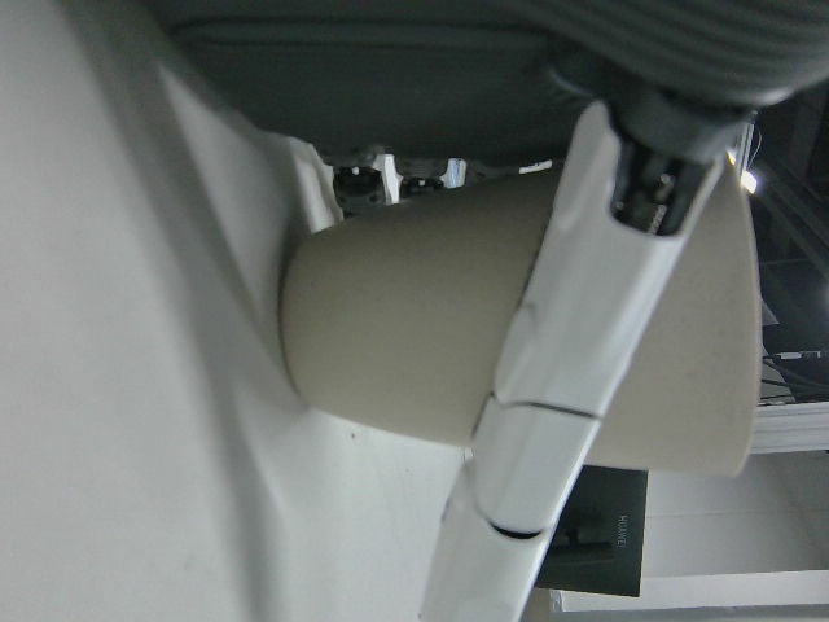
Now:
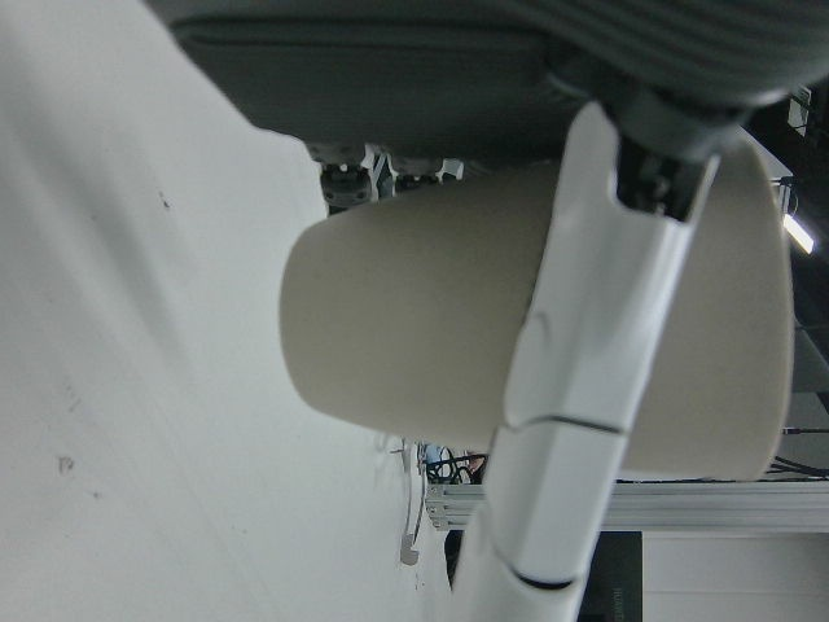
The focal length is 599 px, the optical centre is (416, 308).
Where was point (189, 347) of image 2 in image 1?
hidden
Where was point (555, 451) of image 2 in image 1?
moved
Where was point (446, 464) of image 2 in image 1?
hidden
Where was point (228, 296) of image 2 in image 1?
hidden
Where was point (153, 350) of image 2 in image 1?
hidden
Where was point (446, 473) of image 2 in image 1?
hidden
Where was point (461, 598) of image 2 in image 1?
on the gripper
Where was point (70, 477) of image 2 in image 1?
hidden
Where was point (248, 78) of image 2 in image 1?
on the gripper
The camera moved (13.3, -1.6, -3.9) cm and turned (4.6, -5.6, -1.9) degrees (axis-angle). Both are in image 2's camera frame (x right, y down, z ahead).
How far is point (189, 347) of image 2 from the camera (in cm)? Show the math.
Same point in image 1: hidden, so can't triangulate
Depth ≈ 32.8 cm
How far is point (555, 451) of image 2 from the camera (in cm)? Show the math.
Same point in image 1: it moved, so can't triangulate
Depth ≈ 8.0 cm
